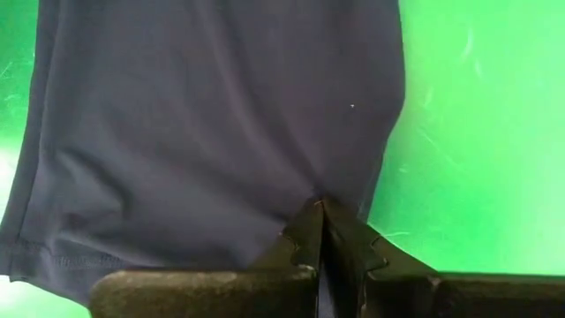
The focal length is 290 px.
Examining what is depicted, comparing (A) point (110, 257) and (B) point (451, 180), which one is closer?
(B) point (451, 180)

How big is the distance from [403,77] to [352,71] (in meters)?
0.021

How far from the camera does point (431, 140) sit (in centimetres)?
12.2

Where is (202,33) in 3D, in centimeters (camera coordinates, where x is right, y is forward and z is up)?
(-4.0, 13.9, 6.3)

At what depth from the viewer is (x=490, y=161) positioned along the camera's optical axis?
11.7 cm

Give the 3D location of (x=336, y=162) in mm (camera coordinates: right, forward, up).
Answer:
(23, 125, 0)

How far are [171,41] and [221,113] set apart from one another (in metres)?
0.046

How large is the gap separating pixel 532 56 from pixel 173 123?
160 millimetres

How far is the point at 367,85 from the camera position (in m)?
0.121

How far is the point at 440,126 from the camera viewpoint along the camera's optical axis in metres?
0.121

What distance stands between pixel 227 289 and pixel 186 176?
11.5 centimetres

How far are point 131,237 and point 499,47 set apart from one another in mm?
194

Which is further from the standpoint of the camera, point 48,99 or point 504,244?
point 48,99

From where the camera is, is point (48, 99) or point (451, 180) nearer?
point (451, 180)

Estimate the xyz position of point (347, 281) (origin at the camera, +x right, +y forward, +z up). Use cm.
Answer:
(1.5, 6.8, -2.9)

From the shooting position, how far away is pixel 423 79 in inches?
4.81

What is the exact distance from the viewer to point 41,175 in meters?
0.164

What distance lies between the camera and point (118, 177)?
6.00 inches

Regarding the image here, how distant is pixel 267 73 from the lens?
13.2 centimetres

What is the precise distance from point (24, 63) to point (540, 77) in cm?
27.1

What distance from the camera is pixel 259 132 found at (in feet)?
0.437
